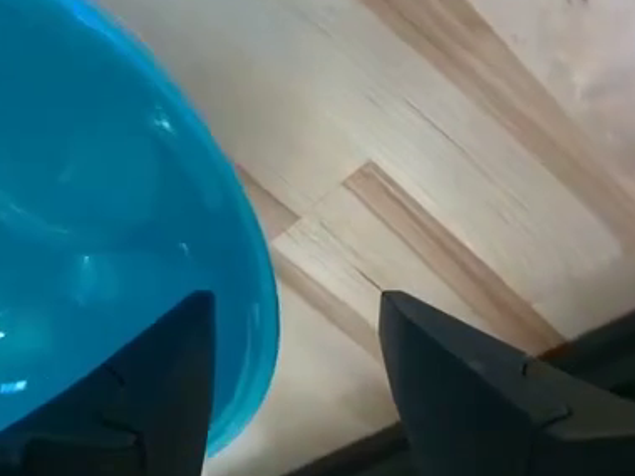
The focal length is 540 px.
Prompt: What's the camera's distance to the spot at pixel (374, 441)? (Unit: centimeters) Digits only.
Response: 23.1

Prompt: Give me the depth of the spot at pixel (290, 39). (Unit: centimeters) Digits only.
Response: 13.8

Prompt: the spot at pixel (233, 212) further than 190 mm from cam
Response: no

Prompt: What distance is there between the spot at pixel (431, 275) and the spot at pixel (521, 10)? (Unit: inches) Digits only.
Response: 3.3

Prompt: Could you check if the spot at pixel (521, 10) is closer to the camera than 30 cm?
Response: yes

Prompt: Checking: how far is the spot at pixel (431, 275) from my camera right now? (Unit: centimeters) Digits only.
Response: 18.1

